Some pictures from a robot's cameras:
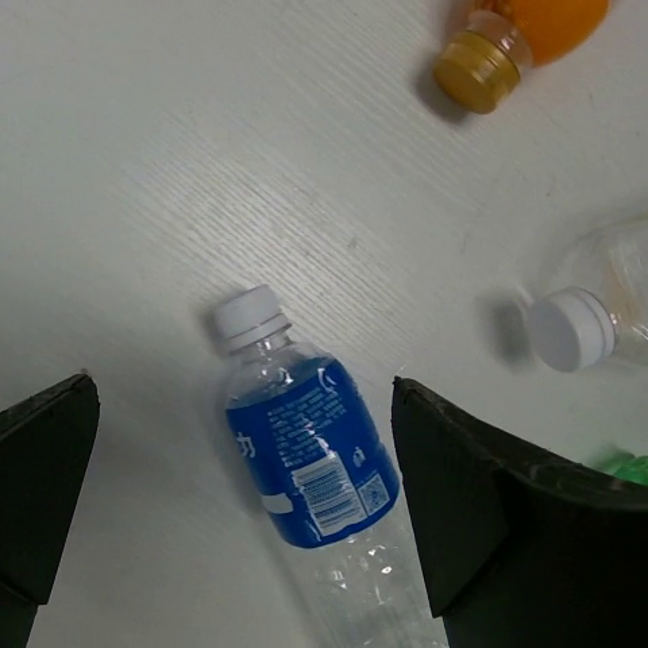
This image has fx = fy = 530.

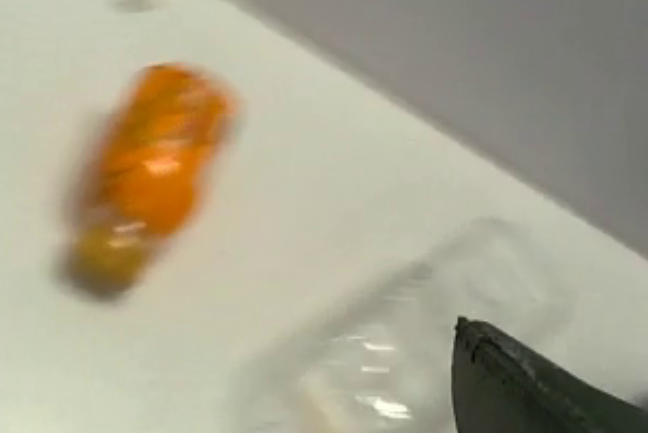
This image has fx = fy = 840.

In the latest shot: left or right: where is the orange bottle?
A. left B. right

A

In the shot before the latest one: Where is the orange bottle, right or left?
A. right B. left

A

